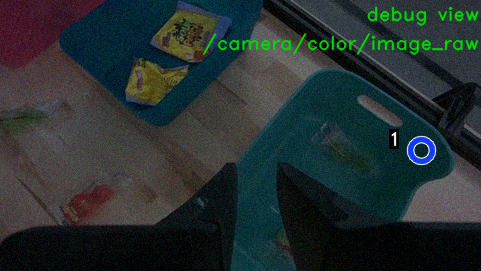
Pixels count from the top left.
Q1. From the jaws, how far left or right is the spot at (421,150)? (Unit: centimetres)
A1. Close to 15.8 cm right.

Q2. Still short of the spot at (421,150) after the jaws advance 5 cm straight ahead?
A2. Yes.

